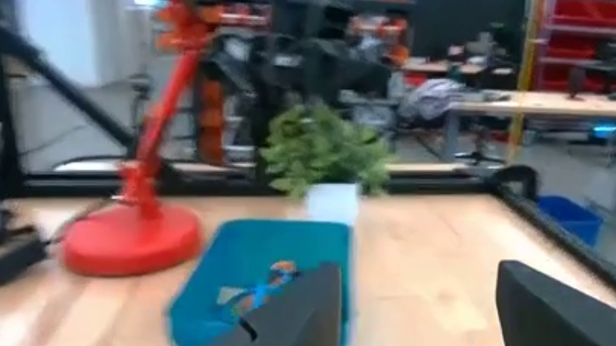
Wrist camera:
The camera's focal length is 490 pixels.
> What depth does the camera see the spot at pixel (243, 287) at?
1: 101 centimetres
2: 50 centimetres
2: 50 centimetres
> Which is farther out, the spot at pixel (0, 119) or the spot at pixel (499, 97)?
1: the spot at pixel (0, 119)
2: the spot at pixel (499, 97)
2: the spot at pixel (499, 97)
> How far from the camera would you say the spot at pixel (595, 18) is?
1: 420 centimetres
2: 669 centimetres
1: 420 centimetres
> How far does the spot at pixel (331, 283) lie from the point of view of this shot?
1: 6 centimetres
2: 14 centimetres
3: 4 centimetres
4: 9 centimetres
4: 9 centimetres
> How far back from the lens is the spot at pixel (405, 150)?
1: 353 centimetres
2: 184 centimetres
1: 353 centimetres
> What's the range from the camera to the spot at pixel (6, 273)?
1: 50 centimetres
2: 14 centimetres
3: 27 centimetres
1: 50 centimetres
